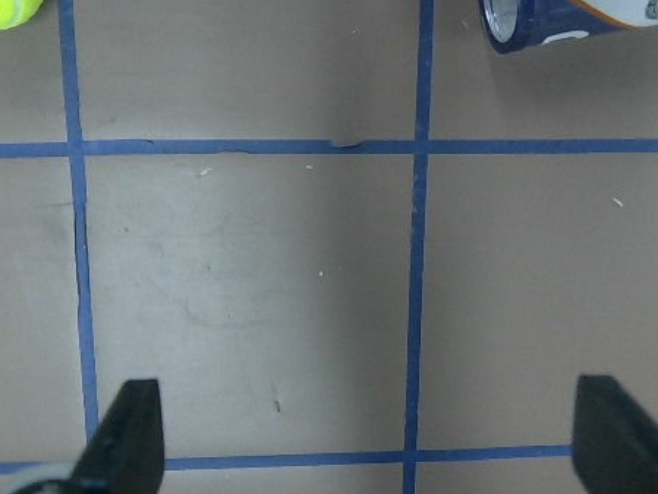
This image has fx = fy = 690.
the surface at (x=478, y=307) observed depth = 51.9 cm.
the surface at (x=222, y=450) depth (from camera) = 52.8 cm.
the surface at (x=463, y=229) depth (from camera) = 50.3 cm.
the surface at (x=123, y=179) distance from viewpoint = 47.4 cm.
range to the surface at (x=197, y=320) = 50.3 cm.
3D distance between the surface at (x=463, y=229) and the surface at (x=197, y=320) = 20.6 cm.
